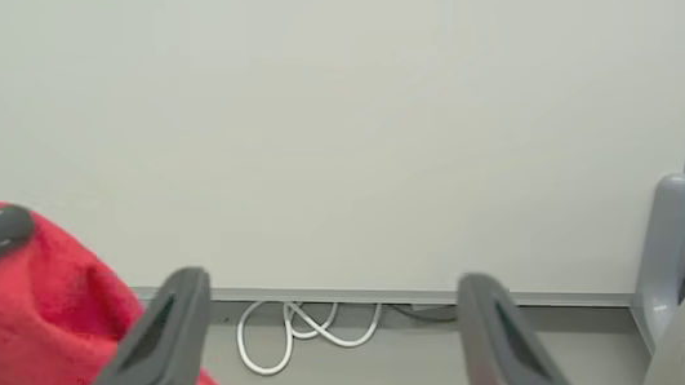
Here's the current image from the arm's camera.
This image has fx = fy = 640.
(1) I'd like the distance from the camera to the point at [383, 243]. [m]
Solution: Looks like 0.783 metres.
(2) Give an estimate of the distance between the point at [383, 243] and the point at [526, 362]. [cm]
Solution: I get 69.8 centimetres.
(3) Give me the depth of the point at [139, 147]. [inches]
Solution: Roughly 30.1 inches from the viewpoint.
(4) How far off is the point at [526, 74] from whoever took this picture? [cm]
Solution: The point at [526, 74] sits about 66.3 centimetres away.
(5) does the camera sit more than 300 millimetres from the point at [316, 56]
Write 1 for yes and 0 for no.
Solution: 1
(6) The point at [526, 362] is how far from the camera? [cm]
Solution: The depth is 8.7 centimetres.
